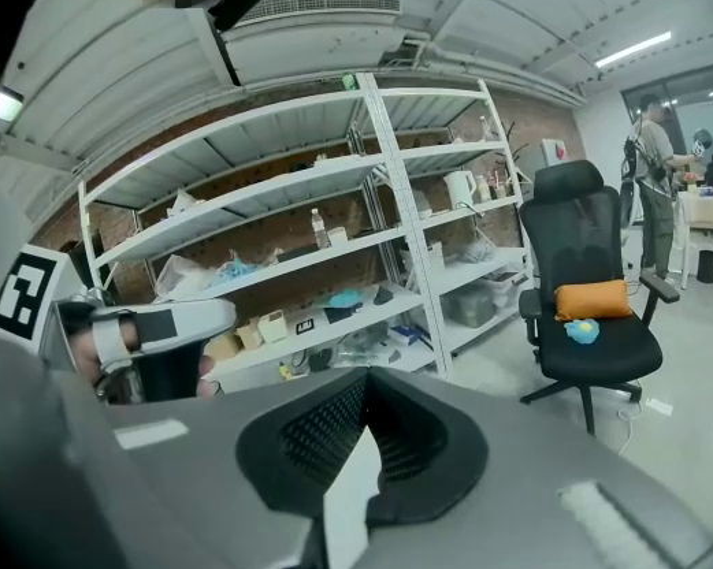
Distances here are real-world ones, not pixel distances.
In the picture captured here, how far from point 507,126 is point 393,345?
282.0 cm

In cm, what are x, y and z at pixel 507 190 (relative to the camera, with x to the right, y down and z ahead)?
(127.6, -77.7, 138.6)

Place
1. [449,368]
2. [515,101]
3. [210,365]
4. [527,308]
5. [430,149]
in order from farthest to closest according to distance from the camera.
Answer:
[515,101] > [449,368] > [430,149] > [527,308] > [210,365]

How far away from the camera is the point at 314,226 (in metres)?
1.064

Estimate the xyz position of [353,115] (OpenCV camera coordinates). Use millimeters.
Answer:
(-32, -1116, 1111)

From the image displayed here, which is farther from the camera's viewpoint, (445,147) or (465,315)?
(465,315)

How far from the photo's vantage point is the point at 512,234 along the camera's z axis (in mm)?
1949

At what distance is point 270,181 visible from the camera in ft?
2.925

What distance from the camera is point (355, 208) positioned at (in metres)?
1.618

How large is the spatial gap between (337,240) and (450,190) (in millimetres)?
870

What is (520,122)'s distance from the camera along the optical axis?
1728mm

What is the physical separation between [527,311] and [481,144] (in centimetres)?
115.3

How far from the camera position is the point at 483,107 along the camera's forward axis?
1.596 meters

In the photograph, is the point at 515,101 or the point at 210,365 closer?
the point at 210,365

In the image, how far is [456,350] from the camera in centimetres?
142.1

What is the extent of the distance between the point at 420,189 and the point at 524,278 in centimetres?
114.5

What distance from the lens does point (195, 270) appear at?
1.083 metres

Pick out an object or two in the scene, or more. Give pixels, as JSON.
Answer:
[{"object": "orange cushion", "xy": [589, 298]}]
